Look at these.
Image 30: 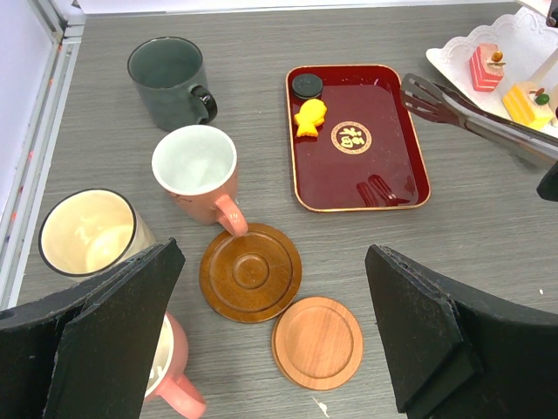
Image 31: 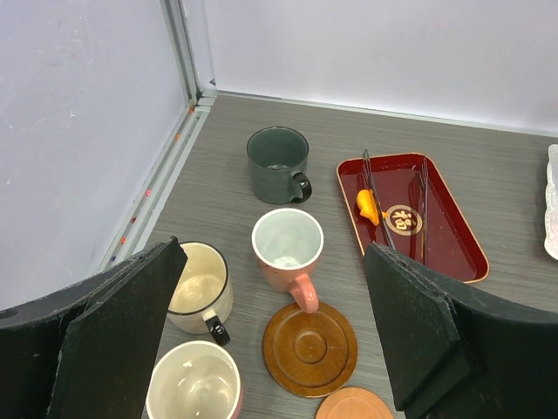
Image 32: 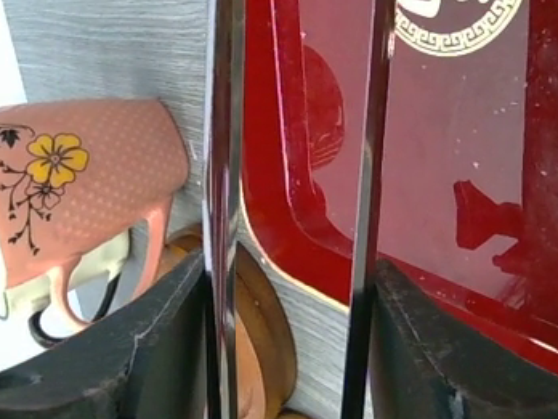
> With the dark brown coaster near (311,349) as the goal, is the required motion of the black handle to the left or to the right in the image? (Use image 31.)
Right.
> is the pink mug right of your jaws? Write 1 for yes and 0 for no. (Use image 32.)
0
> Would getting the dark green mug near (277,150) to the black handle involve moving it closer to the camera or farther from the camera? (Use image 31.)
Closer.
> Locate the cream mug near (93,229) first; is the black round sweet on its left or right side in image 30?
Right.
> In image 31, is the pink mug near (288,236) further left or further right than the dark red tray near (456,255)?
Left.
